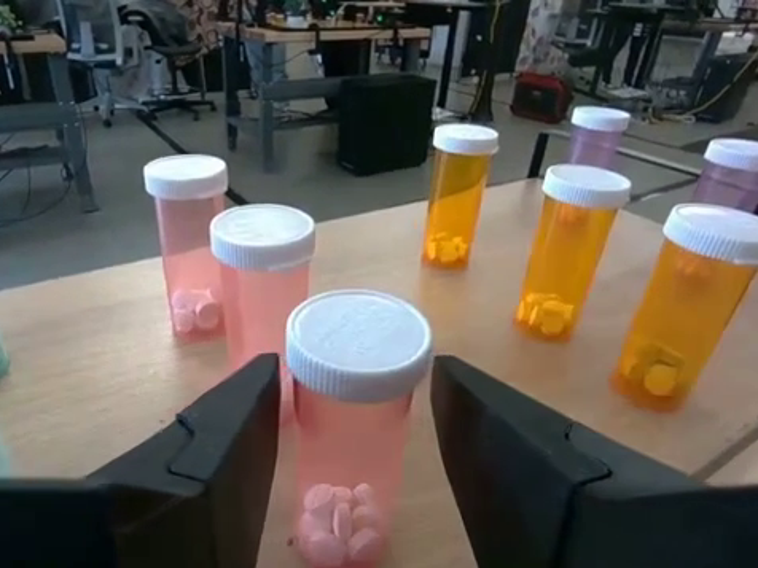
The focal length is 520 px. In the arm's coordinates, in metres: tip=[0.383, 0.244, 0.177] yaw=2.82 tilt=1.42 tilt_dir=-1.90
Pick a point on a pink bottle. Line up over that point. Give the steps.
Pink bottle: at (354, 422)
Spot straight below the gripper: (366, 380)
Error right in the image ≈ -0.004 m
Error up in the image ≈ -0.017 m
Image right, in the arm's axes = (cos(yaw), sin(yaw)) = (cos(2.82), sin(2.82)) = (-0.949, 0.316)
Image up, in the arm's axes = (-sin(yaw), cos(yaw)) = (-0.316, -0.949)
Move = error right * image right + error up * image up = -0.004 * (-0.949, 0.316) + (-0.017) * (-0.316, -0.949) = (0.009, 0.015) m
New position = tip + move = (0.383, 0.244) + (0.009, 0.015) = (0.392, 0.259) m
Distance to move = sqrt(0.009^2 + 0.015^2) = 0.017 m
Already lined up (within 0.02 m)? 0.017 < 0.02, so yes
